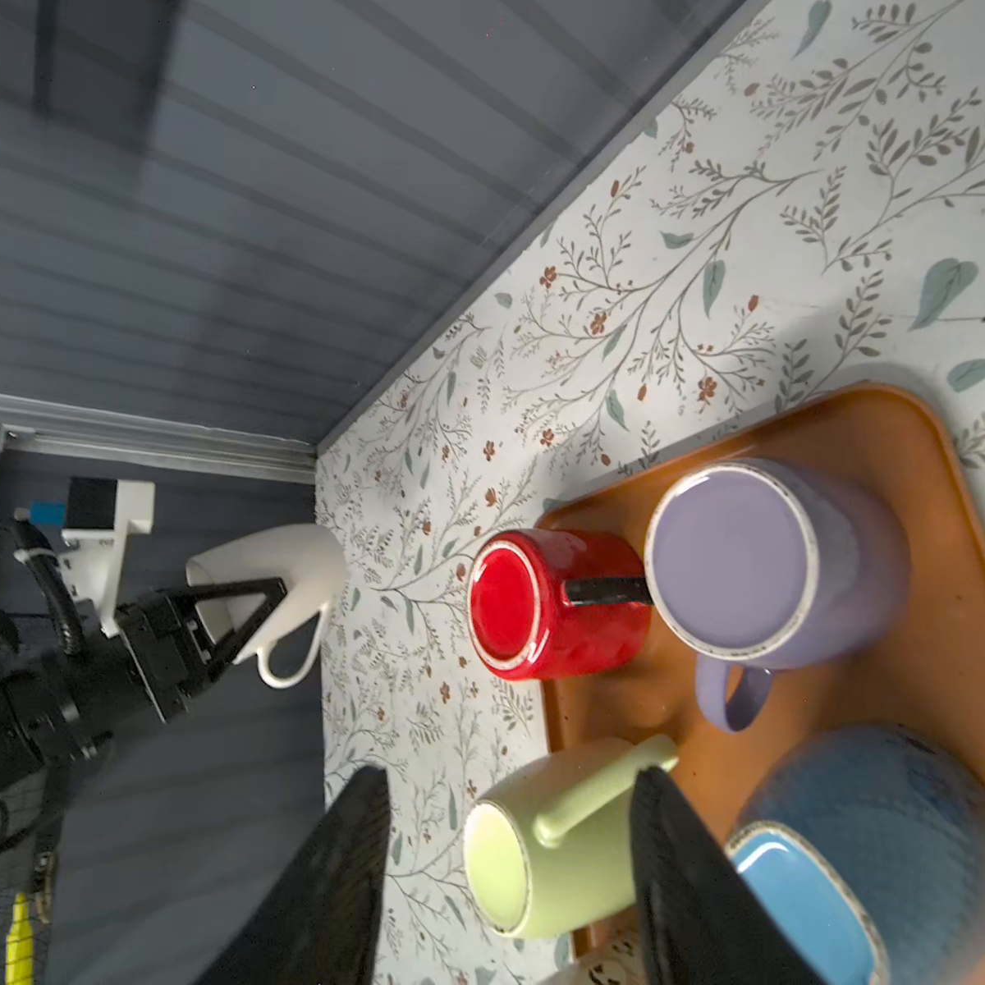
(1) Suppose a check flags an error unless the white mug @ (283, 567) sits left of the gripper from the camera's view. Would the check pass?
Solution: yes
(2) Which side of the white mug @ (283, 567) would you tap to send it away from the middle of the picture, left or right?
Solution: right
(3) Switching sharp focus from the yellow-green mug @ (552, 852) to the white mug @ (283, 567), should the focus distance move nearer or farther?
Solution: farther
